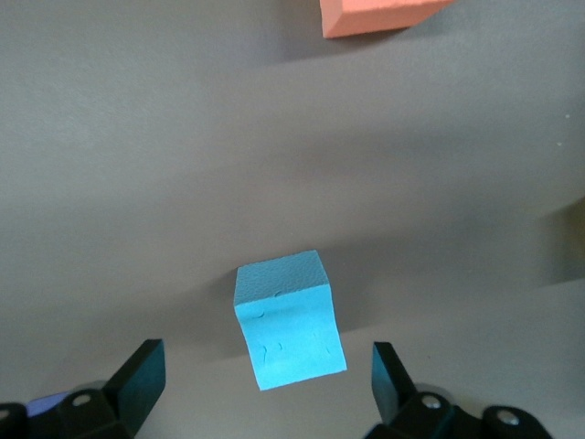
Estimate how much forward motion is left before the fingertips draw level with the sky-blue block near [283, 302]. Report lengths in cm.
4.6
